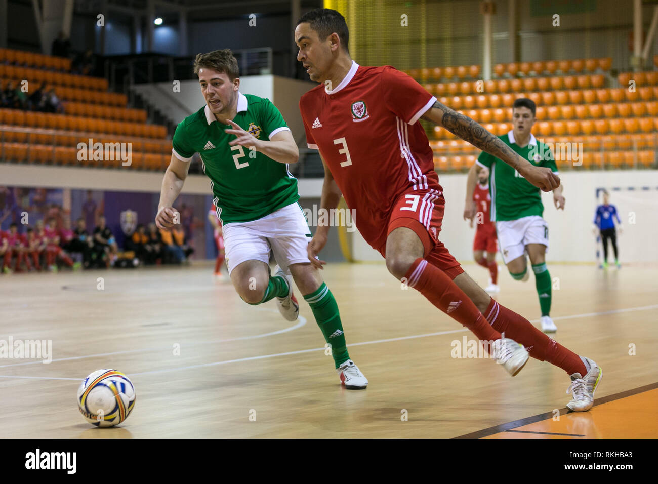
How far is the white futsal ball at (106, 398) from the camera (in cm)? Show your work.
Edges: (76, 397), (136, 397)
True size ≈ 30.2 cm
Apparent size = 136 - 76 = 60 px
Focal length ≈ 830 px
Distance = focal length * true size / apparent size = 830 * 30.2 / 60 = 417.8 cm
